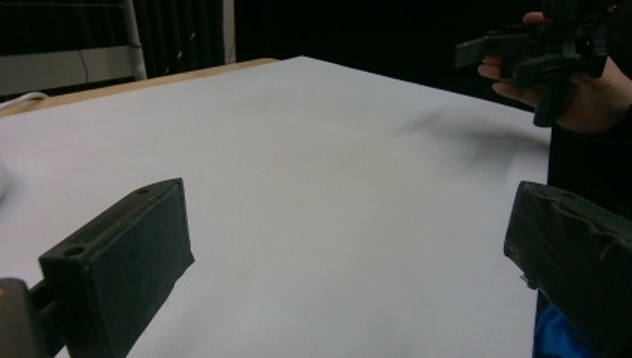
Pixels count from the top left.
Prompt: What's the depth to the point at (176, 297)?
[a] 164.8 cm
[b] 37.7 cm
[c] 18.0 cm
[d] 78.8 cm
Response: c

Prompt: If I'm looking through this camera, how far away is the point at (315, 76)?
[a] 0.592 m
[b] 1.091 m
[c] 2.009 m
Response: a

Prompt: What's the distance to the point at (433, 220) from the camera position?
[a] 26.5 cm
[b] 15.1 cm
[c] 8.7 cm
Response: a

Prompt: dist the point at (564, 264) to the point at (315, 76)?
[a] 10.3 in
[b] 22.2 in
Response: b

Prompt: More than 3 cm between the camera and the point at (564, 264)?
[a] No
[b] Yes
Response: b

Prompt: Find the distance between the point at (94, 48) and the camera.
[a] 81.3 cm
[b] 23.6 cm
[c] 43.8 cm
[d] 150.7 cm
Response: d

